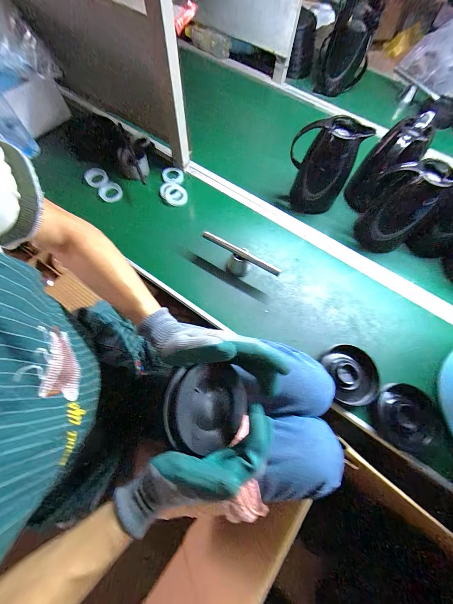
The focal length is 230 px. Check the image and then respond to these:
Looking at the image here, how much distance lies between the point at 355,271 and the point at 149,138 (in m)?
0.72

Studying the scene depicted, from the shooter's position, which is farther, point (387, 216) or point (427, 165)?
point (387, 216)

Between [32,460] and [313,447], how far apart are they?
0.33m

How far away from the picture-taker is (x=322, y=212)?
27.11 inches

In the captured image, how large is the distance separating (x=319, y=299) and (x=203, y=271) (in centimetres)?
29.4

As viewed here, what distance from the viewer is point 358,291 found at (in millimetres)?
594

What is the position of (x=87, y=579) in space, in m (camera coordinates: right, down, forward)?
(-0.131, 0.261, 0.221)

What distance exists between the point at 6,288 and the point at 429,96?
138.9cm

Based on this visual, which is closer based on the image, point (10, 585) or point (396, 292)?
point (10, 585)

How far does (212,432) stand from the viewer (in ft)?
0.96

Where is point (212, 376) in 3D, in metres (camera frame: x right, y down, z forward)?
(-0.018, 0.098, 0.310)

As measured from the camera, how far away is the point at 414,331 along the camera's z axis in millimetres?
543

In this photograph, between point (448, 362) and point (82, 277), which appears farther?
point (448, 362)

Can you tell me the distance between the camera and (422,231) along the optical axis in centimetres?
58.5

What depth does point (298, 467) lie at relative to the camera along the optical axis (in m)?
0.32

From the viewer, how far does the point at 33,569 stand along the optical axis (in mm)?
225

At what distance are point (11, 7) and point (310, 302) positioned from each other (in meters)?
1.05

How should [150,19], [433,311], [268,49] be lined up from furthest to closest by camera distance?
1. [268,49]
2. [433,311]
3. [150,19]

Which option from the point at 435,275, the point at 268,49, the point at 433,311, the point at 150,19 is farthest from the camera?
the point at 268,49

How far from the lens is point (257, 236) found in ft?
2.14

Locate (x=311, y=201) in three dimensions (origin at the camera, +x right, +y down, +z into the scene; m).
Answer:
(0.249, -0.294, 0.684)

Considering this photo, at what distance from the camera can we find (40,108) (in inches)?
24.14

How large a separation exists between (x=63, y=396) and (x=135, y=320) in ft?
0.39
